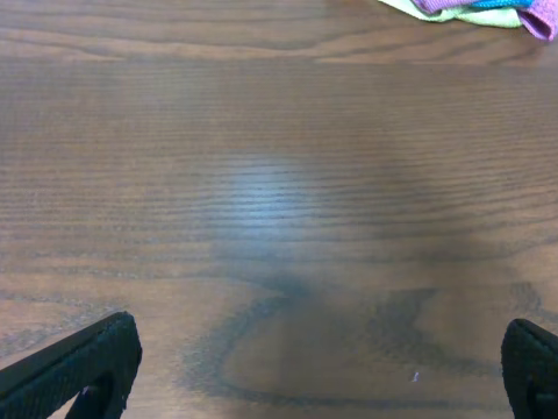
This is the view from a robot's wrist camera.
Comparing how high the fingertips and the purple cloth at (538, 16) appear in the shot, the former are lower.
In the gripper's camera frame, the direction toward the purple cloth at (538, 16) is up.
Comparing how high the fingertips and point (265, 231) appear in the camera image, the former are lower.
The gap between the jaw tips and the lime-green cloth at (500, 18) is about 33.7 cm.
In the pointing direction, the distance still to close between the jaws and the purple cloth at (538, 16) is 27.3 cm.
